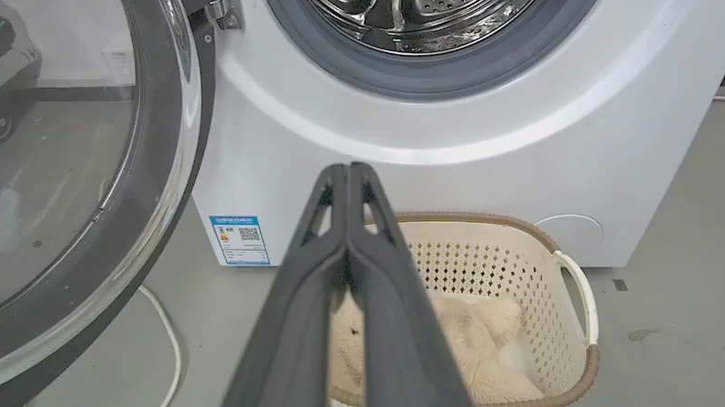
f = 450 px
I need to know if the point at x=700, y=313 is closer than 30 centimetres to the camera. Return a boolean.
False

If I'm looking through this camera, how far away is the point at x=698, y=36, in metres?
0.404

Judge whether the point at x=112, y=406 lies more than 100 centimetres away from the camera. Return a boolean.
False

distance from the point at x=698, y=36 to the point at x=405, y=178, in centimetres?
33.3

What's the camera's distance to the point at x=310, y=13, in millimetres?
440

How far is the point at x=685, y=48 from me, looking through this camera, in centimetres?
41.4

